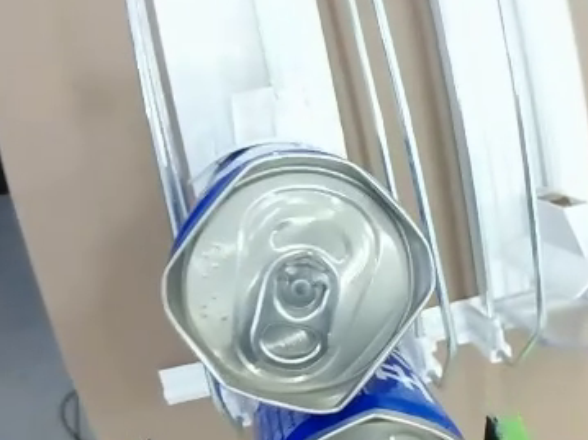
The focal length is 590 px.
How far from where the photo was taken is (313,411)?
11.5 centimetres

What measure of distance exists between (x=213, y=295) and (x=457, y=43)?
0.182 meters

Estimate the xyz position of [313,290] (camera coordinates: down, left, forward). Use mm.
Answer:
(14, -4, 115)

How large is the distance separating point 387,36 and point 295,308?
16.5 cm

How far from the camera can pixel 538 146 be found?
253mm

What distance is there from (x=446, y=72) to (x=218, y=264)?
17.3 cm

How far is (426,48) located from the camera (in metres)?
0.246

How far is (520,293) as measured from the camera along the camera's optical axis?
0.854 feet

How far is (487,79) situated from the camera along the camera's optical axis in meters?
0.247

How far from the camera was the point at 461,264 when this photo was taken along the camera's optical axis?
261mm

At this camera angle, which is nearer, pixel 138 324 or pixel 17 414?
pixel 138 324

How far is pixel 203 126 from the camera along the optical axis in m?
0.241

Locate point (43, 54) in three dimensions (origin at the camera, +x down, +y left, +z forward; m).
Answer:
(-0.073, 0.108, 0.235)

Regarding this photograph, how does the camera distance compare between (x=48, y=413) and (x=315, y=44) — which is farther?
(x=48, y=413)

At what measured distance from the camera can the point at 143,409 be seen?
0.855 feet

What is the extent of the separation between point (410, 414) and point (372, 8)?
0.591 feet

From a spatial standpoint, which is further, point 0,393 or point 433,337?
point 0,393

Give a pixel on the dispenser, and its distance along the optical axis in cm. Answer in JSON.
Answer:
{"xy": [248, 25], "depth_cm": 23.7}
